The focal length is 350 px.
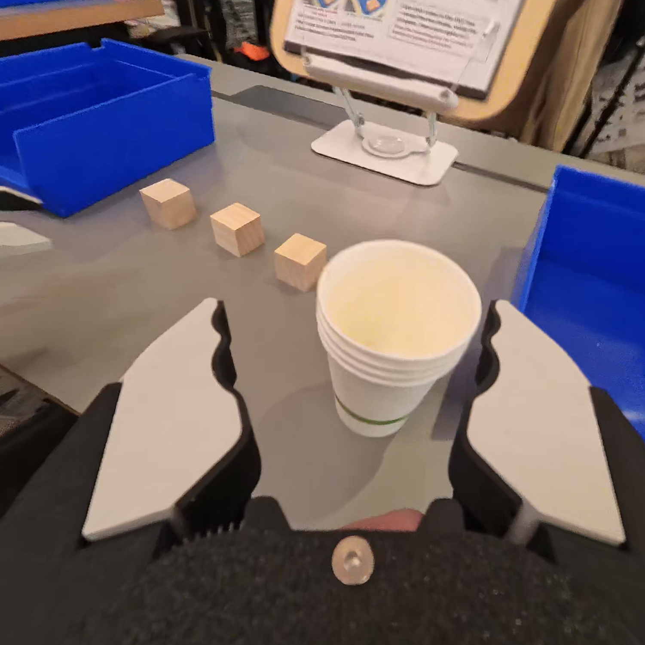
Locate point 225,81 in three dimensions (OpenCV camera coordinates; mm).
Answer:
(-206, -529, 781)

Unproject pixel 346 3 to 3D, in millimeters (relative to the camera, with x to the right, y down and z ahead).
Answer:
(33, -403, 434)

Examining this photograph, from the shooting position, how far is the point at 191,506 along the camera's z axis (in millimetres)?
64

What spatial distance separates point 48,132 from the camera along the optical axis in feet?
1.270

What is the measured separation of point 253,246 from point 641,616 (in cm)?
41.1

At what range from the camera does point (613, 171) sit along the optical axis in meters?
0.568

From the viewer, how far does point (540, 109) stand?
1412 millimetres

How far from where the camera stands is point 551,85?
131.0 cm

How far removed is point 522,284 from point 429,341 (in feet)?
0.388

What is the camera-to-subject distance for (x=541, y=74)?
4.527 ft

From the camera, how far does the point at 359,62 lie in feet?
1.459

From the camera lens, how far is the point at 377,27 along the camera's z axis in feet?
1.390

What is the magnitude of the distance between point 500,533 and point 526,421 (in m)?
0.023

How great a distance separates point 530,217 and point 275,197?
367mm

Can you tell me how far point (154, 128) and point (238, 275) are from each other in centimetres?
26.5

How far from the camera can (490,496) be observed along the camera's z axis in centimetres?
6.4

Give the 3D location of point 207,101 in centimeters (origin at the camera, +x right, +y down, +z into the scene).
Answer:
(-16.9, -33.4, 54.1)
